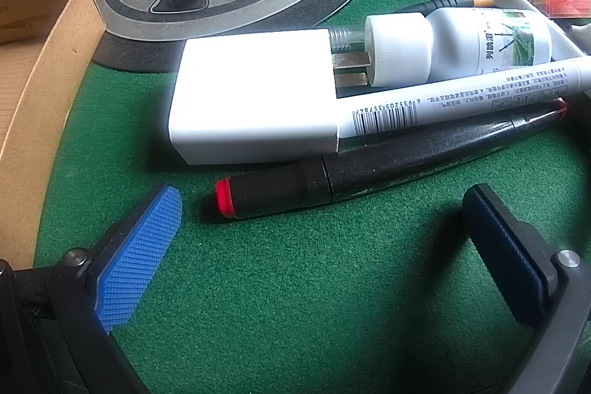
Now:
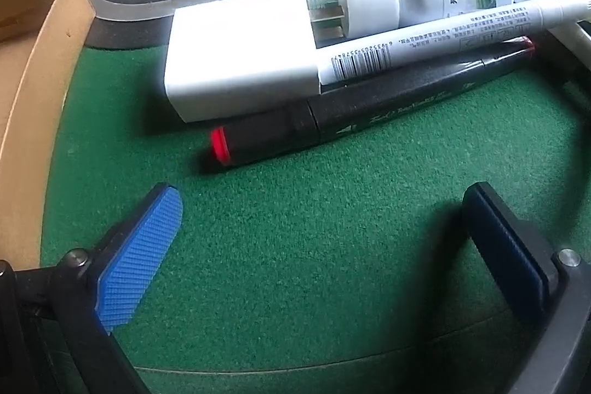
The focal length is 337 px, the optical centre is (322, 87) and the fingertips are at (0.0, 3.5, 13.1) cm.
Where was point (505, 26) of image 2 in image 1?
[541, 88]
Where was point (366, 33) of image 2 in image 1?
[393, 85]
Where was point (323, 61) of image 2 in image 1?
[343, 115]
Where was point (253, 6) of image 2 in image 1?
[271, 44]
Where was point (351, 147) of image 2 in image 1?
[365, 208]
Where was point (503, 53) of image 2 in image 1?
[535, 114]
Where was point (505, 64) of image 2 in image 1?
[535, 126]
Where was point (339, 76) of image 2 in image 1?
[359, 132]
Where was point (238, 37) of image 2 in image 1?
[253, 81]
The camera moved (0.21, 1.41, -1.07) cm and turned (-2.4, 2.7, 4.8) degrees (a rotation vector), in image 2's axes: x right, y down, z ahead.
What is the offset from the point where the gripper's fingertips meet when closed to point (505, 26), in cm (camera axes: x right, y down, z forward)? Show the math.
Same point in image 1: (541, 88)
Lens distortion: too large to triangulate
Depth ≈ 12.3 cm
Right of the camera ≈ 7.5 cm
Down from the camera ≈ -2.5 cm
From the fingertips = (right, down, depth) - fingertips = (7.5, -2.5, 12.3) - (0.0, 3.5, 13.1) = (7.5, -6.0, -0.8) cm
Is that point where the fingertips would close? no
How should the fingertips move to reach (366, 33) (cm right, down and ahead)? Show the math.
Same point in image 1: (393, 85)
Lens distortion: small
With the camera's turn undone = (393, 85) rotated by (2.4, -2.7, -4.8) degrees = (376, 66)
Disparity in y = 66 - 33 = 33 px
Pixels from centre = 66 - 87 = -21 px
Depth = (focal length * move down - pixels from centre * move ahead) / disparity = (337 * 1.41 - (-21) * (-1.07)) / 33 = (475.17 - 22.47) / 33 = 452.7 / 33 = 13.7 cm
Right of the camera = (x - centre x) * depth / focal length = (366 - 322) * 13.7 / 337 = 1.8 cm
Down from the camera = (y - centre y) * depth / focal length = (33 - 87) * 13.7 / 337 = -2.2 cm
From the fingertips = (right, down, depth) - fingertips = (1.8, -2.2, 13.7) - (0.0, 3.5, 13.1) = (1.8, -5.7, 0.6) cm
Is that point where the fingertips would close? no
